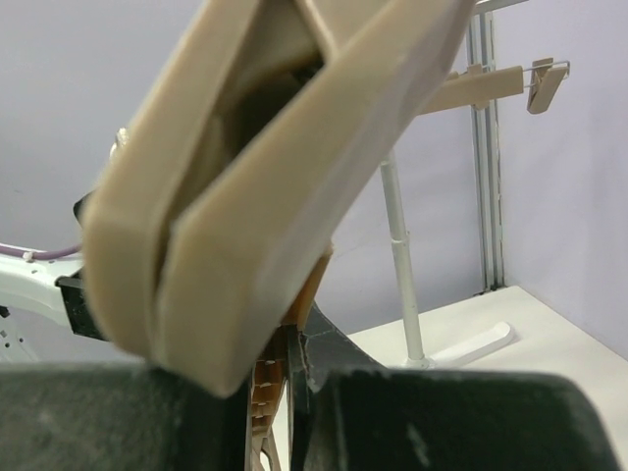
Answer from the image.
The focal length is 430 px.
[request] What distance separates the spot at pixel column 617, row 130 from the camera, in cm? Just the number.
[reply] 59.2
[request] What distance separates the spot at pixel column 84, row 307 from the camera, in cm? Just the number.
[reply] 35.3
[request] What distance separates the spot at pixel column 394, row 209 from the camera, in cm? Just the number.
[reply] 60.0
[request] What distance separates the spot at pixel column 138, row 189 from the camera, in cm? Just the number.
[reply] 6.8
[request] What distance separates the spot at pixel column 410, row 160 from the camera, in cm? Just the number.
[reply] 83.3
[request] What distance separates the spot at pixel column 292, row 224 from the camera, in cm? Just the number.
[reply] 7.2
